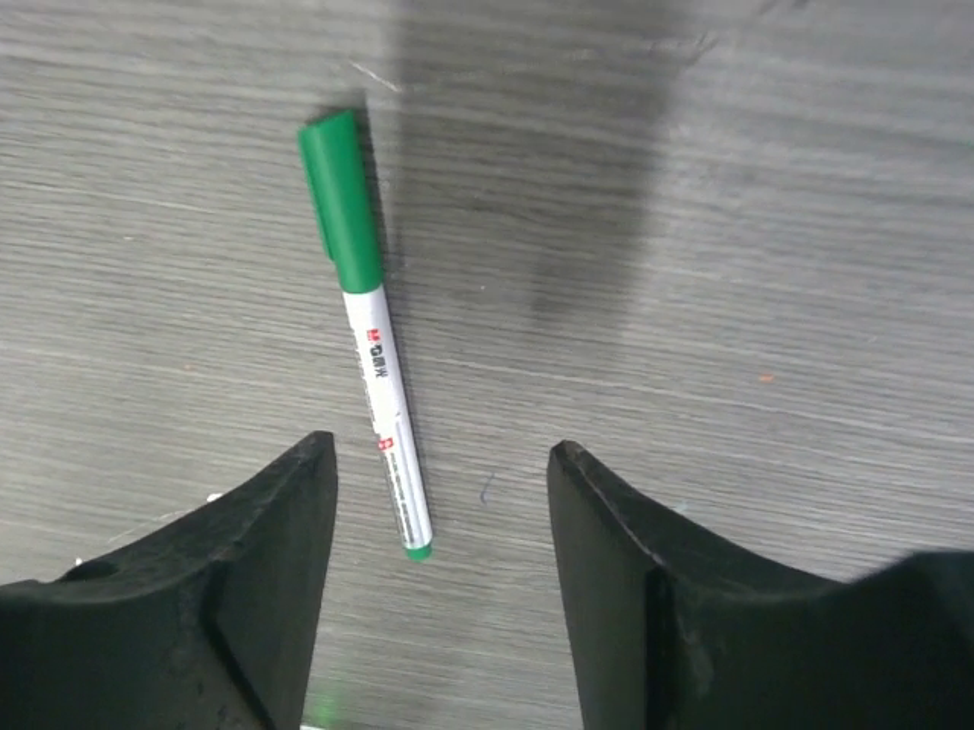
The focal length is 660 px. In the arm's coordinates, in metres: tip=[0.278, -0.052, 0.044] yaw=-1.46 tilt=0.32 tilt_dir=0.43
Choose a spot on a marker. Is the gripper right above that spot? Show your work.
Marker: pixel (326, 137)
Where the gripper would land: (456, 362)
Gap right in the picture ≈ -0.026 m
Gap up in the picture ≈ 0.063 m
Picture right, in the arm's axes = (cos(yaw), sin(yaw)) = (cos(-1.46), sin(-1.46)) = (0.111, -0.994)
Picture up, in the arm's axes = (-sin(yaw), cos(yaw)) = (0.994, 0.111)
Move = gap right * picture right + gap up * picture up = -0.026 * (0.111, -0.994) + 0.063 * (0.994, 0.111) = (0.060, 0.033) m
Target = tip + move = (0.278, -0.052) + (0.060, 0.033) = (0.338, -0.019) m
Distance to move = sqrt(0.060^2 + 0.033^2) = 0.068 m
Lined up (within 0.02 m)? 0.068 >= 0.02, so no
